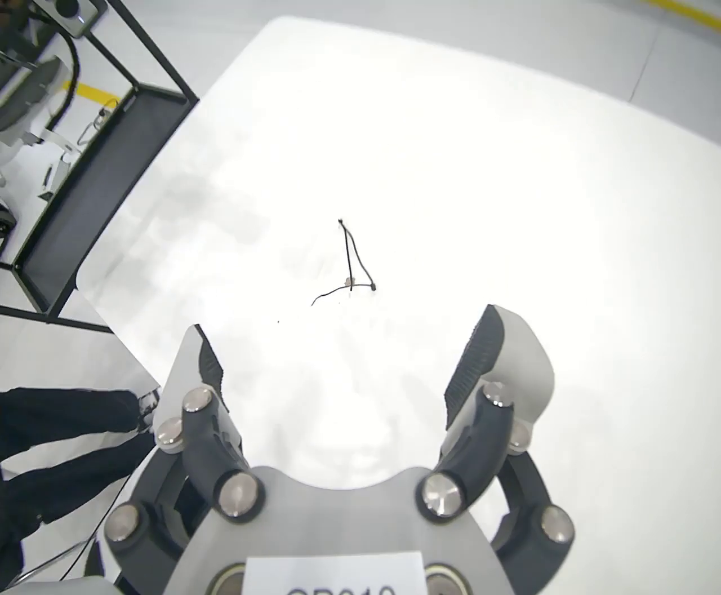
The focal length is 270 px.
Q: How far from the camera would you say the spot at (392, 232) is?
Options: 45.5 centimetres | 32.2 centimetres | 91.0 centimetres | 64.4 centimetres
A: 32.2 centimetres
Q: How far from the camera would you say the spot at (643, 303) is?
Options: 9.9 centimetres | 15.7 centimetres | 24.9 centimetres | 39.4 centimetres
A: 24.9 centimetres
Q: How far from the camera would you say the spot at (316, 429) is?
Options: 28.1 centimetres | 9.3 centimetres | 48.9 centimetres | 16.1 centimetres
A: 28.1 centimetres
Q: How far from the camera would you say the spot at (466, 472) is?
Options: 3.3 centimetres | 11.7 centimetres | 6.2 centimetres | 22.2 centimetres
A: 6.2 centimetres
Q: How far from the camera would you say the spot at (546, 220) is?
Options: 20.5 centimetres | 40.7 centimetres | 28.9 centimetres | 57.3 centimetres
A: 28.9 centimetres
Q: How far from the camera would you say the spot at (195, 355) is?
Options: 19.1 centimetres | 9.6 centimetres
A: 9.6 centimetres
